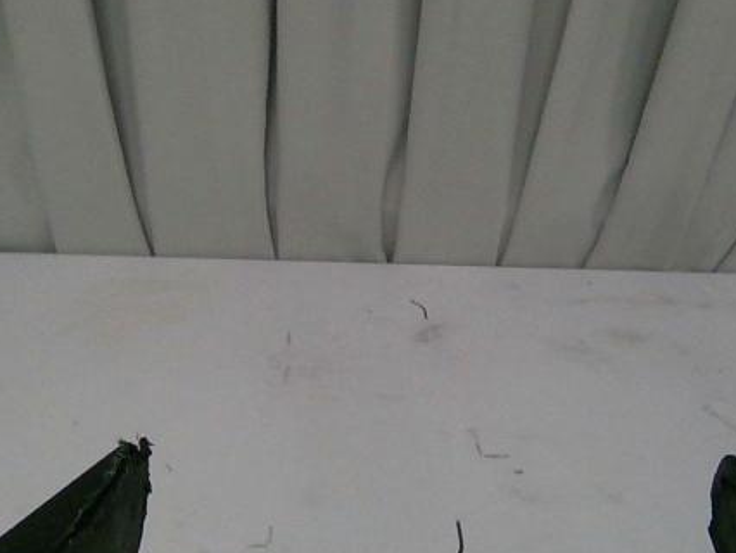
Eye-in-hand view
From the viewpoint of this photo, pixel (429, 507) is 424 mm away.
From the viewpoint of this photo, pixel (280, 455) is 459 mm away.
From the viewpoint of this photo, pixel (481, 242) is 689 mm away.
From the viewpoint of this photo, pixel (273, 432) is 479 mm away.
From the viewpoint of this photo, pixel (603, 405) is 522 mm away.
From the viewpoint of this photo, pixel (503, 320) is 621 mm away.
